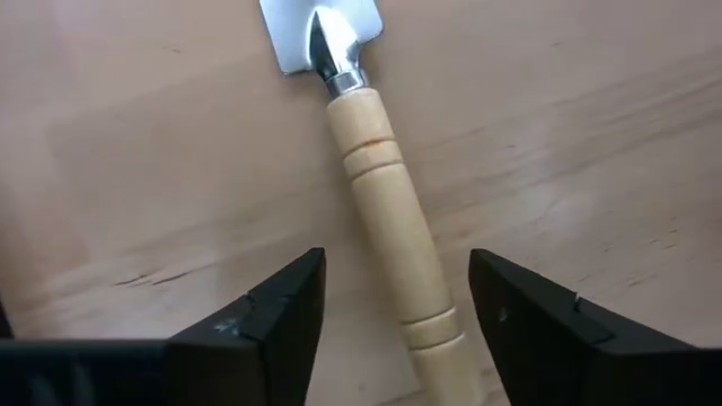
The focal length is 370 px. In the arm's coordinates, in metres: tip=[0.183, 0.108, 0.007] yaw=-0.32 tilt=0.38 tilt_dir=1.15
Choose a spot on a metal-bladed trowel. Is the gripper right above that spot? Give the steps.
Metal-bladed trowel: pixel (378, 192)
Spot straight below the gripper: (397, 269)
Offset right in the picture ≈ -0.006 m
Offset up in the picture ≈ 0.023 m
Picture right, in the arm's axes = (cos(yaw), sin(yaw)) = (cos(-0.32), sin(-0.32)) = (0.949, -0.315)
Picture up, in the arm's axes = (-sin(yaw), cos(yaw)) = (0.315, 0.949)
Move = offset right * picture right + offset up * picture up = -0.006 * (0.949, -0.315) + 0.023 * (0.315, 0.949) = (0.002, 0.024) m
New position = tip + move = (0.183, 0.108) + (0.002, 0.024) = (0.185, 0.132) m
Distance to move = sqrt(0.002^2 + 0.024^2) = 0.024 m
Lined up (within 0.02 m)? 0.024 >= 0.02, so no
